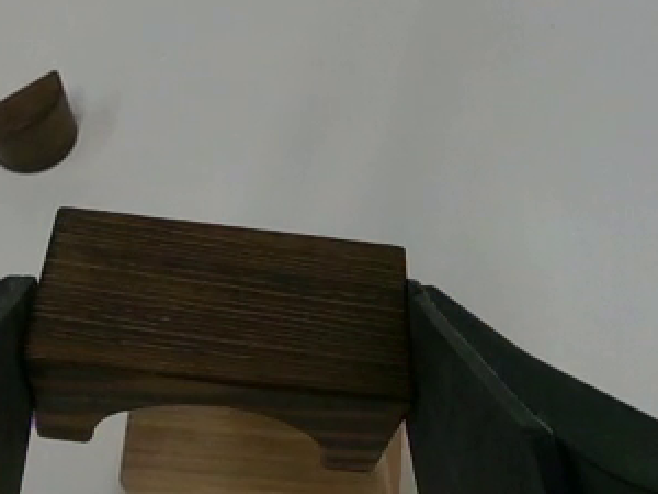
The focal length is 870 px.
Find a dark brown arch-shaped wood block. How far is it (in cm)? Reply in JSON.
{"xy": [156, 312], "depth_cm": 13.4}
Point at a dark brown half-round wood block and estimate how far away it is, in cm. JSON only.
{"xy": [29, 128], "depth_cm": 31.4}
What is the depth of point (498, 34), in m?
0.36
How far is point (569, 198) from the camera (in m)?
0.31
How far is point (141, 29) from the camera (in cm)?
37.1
